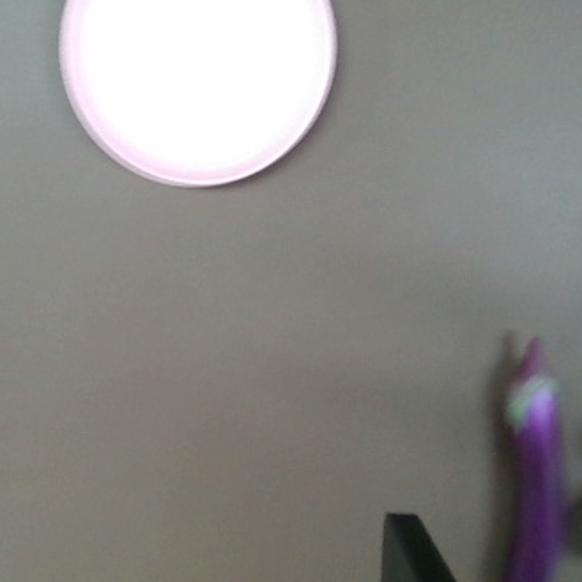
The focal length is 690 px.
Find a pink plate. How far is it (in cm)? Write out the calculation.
Pixel: (197, 46)
Edges: (61, 45), (335, 45)
Span in the image = 335 − 61 = 274 px
Physical span ≈ 19.9 cm
Depth = focal length × physical span ÷ span in the image = 690 × 19.9 ÷ 274 = 50.1 cm
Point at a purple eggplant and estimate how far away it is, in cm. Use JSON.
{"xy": [531, 400], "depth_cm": 53.4}
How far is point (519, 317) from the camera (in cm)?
55.7
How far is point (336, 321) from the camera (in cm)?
56.0
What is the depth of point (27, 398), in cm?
57.9
